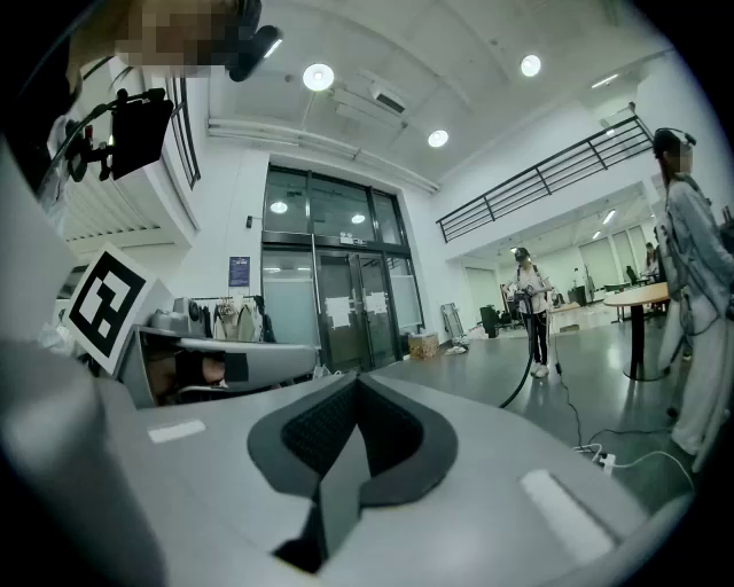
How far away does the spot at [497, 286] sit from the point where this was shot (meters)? 7.637 meters
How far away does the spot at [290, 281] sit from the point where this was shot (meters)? 3.031 meters
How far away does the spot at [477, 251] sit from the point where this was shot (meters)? 4.605 meters
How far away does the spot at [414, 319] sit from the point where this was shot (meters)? 4.323 meters
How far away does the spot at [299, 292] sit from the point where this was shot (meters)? 3.074 meters
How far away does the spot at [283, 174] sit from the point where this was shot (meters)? 3.415 meters
